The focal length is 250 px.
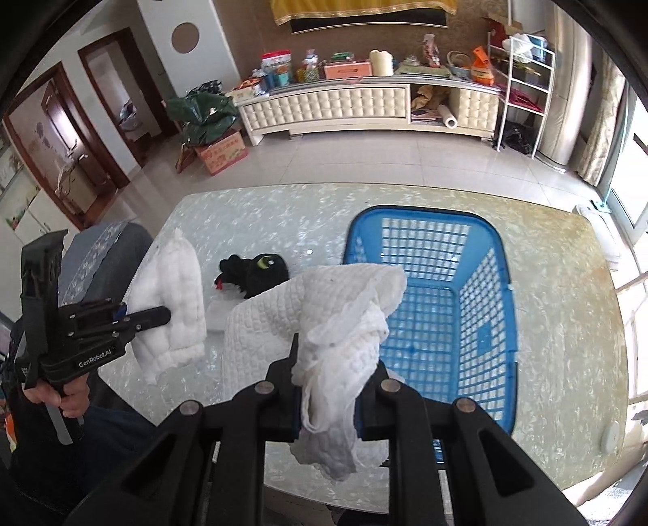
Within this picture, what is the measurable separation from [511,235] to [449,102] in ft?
4.927

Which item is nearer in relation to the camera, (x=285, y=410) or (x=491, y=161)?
(x=285, y=410)

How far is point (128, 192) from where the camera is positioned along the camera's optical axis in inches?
77.22

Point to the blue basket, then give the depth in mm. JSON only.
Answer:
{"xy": [482, 323], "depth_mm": 237}

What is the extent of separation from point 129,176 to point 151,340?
325.3 cm

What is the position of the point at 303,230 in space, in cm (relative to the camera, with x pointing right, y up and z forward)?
(-4.2, 8.3, 45.3)

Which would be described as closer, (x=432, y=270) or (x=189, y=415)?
(x=189, y=415)

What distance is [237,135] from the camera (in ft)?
4.644

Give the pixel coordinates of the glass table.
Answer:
(567,283)

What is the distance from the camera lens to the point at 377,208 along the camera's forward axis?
26.7cm

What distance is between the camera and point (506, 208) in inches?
15.59

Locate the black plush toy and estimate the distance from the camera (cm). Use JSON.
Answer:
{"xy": [255, 272], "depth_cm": 33.2}

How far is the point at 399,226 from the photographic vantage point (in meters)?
0.275

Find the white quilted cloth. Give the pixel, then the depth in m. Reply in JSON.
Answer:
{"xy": [263, 336], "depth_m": 0.133}

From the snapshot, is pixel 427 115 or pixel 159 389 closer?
pixel 159 389

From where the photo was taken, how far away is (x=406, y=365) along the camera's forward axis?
29.0cm

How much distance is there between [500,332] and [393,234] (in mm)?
164

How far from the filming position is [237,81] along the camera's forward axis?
143.6cm

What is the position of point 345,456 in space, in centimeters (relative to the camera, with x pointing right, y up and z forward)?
(0.7, -6.2, 6.8)

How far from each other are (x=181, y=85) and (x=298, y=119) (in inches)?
49.99

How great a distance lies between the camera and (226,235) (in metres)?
0.490
